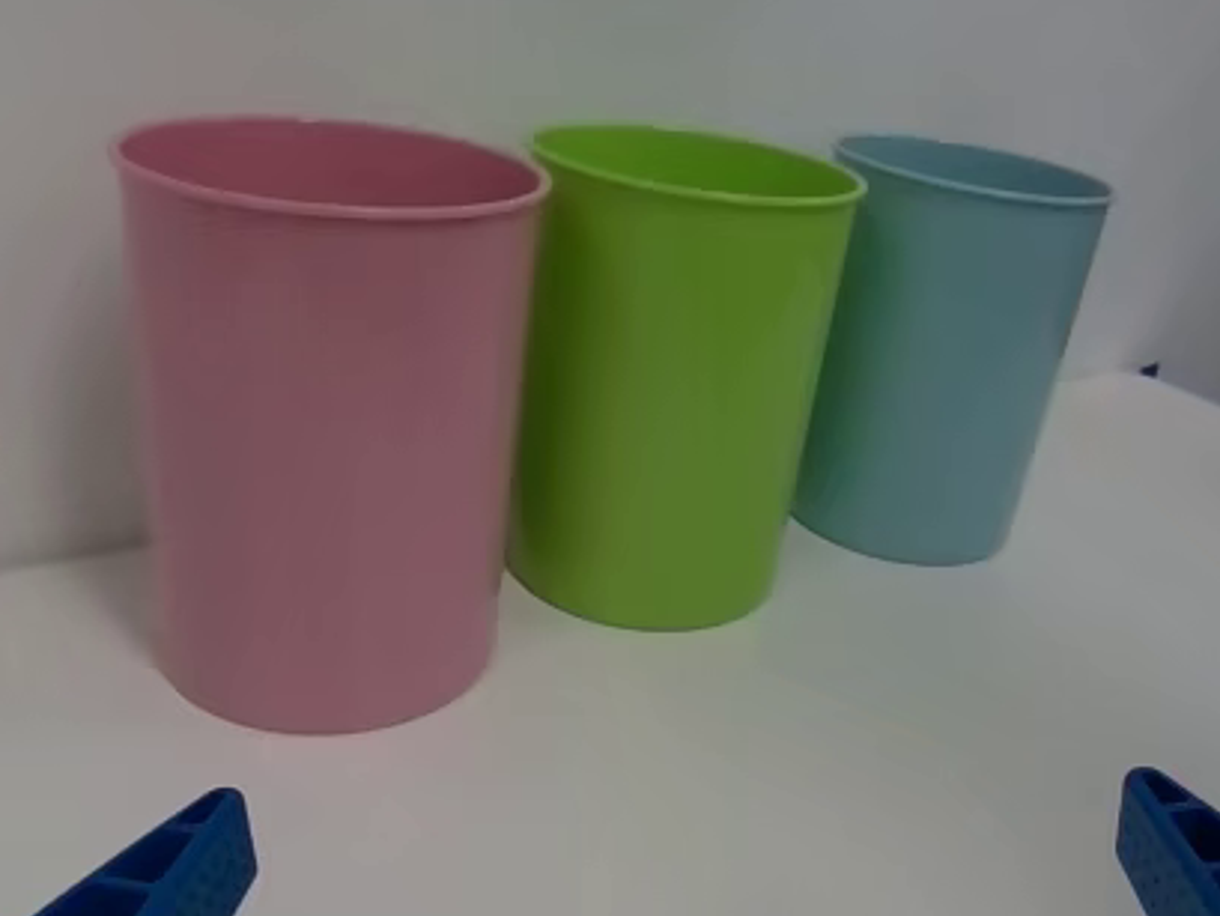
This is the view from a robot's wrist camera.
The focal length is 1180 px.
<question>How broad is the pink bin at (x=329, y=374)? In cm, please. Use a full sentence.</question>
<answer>The width of the pink bin at (x=329, y=374) is 13.3 centimetres.</answer>
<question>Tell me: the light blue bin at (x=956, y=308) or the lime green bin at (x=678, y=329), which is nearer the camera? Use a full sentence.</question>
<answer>Of the light blue bin at (x=956, y=308) and the lime green bin at (x=678, y=329), the one in front from the camera's view is the lime green bin.</answer>
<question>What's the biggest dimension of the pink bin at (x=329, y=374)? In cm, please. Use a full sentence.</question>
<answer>At full length, the pink bin at (x=329, y=374) measures close to 26.0 centimetres.</answer>
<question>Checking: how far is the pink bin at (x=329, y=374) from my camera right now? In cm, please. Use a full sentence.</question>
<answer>The pink bin at (x=329, y=374) is at a depth of 40.4 centimetres.</answer>
